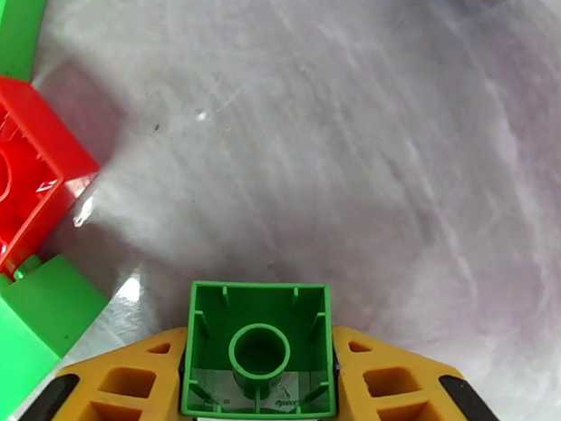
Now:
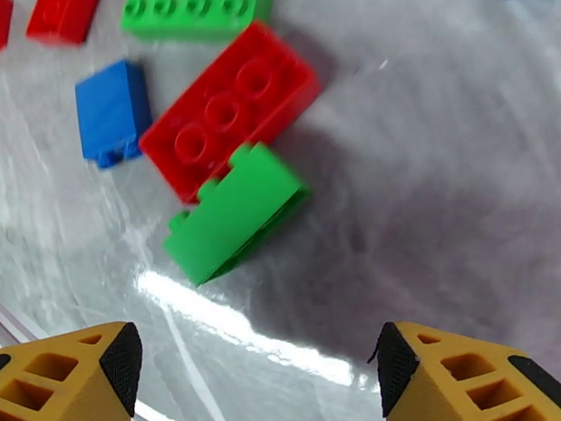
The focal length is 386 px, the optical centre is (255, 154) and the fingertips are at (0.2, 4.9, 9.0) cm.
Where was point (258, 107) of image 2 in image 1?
[10, 209]
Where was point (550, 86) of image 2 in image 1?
[483, 142]
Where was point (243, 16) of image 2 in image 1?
out of view
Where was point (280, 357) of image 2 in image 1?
out of view
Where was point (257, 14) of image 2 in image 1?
out of view
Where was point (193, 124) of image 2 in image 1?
out of view
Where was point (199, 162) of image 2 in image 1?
out of view
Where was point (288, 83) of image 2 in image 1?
[38, 178]
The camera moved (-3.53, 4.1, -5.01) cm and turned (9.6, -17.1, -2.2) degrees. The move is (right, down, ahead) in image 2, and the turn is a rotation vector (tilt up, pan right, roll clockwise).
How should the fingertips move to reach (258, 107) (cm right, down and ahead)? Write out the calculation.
Same point in image 1: (10, 209)
Lens distortion: small
Without the rotation = (10, 209) rotated by (-9.6, 17.1, 2.2) degrees = (141, 259)
Disparity in y = 259 − 107 = 152 px
Pixels from centre = 259 − 154 = 105 px
Depth = (focal length × move down − pixels from centre × move ahead) / disparity = (386 × 4.1 − 105 × (-5.01)) / 152 = (1582.6 − (-526.05)) / 152 = 2108.65 / 152 = 13.9 cm
Right of the camera = (x − centre x) × depth / focal length = (258 − 255) × 13.9 / 386 = 0.1 cm
Down from the camera = (y − centre y) × depth / focal length = (107 − 154) × 13.9 / 386 = -1.7 cm
Offset = (right, down, depth) − fingertips = (0.1, -1.7, 13.9) − (0.2, 4.9, 9.0) = (-0.1, -6.6, 4.9) cm
Would closing now pinch that exact spot? no
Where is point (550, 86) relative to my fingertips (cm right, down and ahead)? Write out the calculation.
Same point in image 1: (483, 142)
Lens distortion: too large to triangulate
Depth by eye ≈ 11.8 cm
Right of the camera ≈ 12.1 cm
Down from the camera ≈ -2.8 cm
Offset = (right, down, depth) − fingertips = (12.1, -2.8, 11.8) − (0.2, 4.9, 9.0) = (11.9, -7.7, 2.8) cm
Would closing now pinch that exact spot? no
